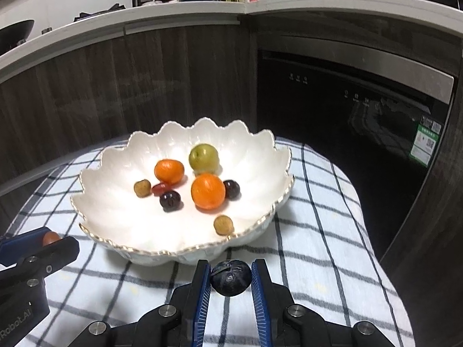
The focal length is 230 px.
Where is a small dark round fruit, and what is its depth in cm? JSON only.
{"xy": [230, 277], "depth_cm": 11.7}
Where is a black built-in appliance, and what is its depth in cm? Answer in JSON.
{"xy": [352, 93], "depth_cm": 41.1}
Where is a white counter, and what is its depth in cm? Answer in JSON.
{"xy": [188, 12], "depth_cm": 49.2}
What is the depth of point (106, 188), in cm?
31.2
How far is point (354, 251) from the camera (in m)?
0.241
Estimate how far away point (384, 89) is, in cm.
33.6
